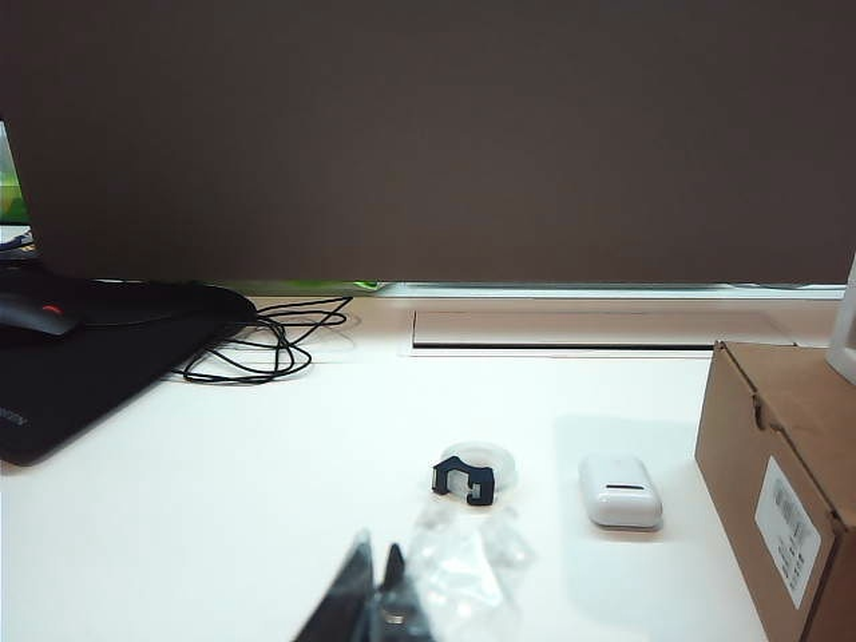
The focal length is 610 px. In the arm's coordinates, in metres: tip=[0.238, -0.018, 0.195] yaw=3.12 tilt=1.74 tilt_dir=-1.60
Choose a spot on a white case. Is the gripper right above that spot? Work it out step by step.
White case: at (619, 488)
Where the gripper would land: below the image
Gap right in the image ≈ 0.114 m
Gap up in the image ≈ 0.229 m
Image right, in the arm's axes = (cos(yaw), sin(yaw)) = (cos(3.12), sin(3.12)) = (-1.000, 0.022)
Image up, in the arm's axes = (-sin(yaw), cos(yaw)) = (-0.022, -1.000)
Move = gap right × image right + gap up × image up = 0.114 × (-1.000, 0.022) + 0.229 × (-0.022, -1.000) = (-0.119, -0.226) m
Target = tip + move = (0.238, -0.018) + (-0.119, -0.226) = (0.119, -0.244) m
Distance to move = √((-0.119)² + (-0.226)²) = 0.255 m
Lined up (within 0.02 m)? 0.255 ≥ 0.02, so no
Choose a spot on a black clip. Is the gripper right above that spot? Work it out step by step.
Black clip: at (466, 478)
Where the gripper would land: below the image
Gap right in the image ≈ 0.026 m
Gap up in the image ≈ 0.251 m
Image right, in the arm's axes = (cos(yaw), sin(yaw)) = (cos(3.12), sin(3.12)) = (-1.000, 0.022)
Image up, in the arm's axes = (-sin(yaw), cos(yaw)) = (-0.022, -1.000)
Move = gap right × image right + gap up × image up = 0.026 × (-1.000, 0.022) + 0.251 × (-0.022, -1.000) = (-0.032, -0.250) m
Target = tip + move = (0.238, -0.018) + (-0.032, -0.250) = (0.206, -0.268) m
Distance to move = √((-0.032)² + (-0.250)²) = 0.252 m
Lined up (within 0.02 m)? 0.252 ≥ 0.02, so no
